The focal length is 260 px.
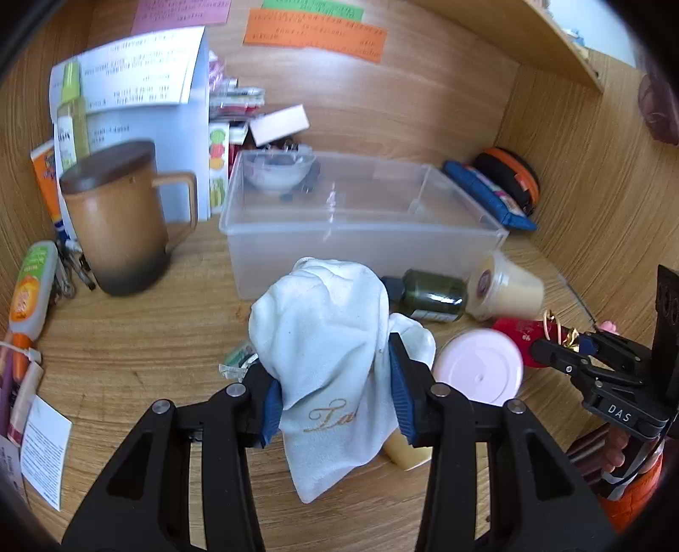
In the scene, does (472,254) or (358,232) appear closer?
(358,232)

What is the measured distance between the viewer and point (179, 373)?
0.144m

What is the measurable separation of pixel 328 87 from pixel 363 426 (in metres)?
0.417

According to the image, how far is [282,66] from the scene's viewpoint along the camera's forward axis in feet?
0.916

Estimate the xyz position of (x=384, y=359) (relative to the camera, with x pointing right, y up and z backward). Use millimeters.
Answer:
(19, -35, -104)

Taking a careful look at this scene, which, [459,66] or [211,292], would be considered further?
[459,66]

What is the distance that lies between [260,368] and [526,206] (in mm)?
494

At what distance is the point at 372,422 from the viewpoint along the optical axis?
99 millimetres

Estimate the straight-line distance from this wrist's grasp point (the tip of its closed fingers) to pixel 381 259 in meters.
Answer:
0.102

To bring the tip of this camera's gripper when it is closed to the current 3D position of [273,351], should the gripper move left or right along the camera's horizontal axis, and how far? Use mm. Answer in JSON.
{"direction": "left", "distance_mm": 23}

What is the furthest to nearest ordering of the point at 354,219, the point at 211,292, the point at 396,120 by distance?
the point at 396,120
the point at 354,219
the point at 211,292

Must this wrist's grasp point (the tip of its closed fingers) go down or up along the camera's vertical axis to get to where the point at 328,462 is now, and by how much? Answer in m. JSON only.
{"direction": "down", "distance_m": 0.051}

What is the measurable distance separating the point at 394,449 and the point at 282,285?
112 millimetres

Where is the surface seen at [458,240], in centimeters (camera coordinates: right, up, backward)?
(10.6, 3.1, -21.4)

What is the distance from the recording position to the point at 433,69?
329 mm

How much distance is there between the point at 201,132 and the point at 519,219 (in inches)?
18.83

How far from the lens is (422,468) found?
0.127m

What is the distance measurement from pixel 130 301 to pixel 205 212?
0.458 feet

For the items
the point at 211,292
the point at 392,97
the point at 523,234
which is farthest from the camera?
the point at 523,234

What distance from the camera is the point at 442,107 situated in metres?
0.388

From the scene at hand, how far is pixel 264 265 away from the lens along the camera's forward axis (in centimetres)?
18.4

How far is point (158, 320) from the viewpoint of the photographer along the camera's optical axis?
16.8 cm

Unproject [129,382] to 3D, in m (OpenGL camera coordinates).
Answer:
(-0.147, -0.075, -0.126)

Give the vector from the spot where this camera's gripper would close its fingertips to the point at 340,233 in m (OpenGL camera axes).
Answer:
(0.001, 0.063, -0.047)

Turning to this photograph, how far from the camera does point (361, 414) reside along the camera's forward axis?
10.0 centimetres

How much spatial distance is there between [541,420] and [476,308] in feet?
0.434
